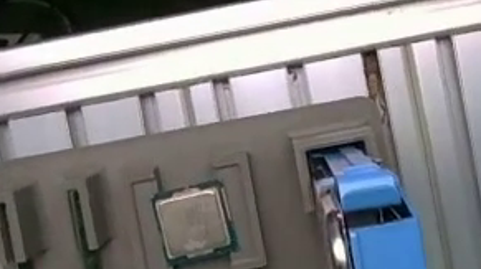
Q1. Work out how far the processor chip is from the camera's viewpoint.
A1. About 327 millimeters

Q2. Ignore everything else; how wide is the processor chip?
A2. About 34 millimeters

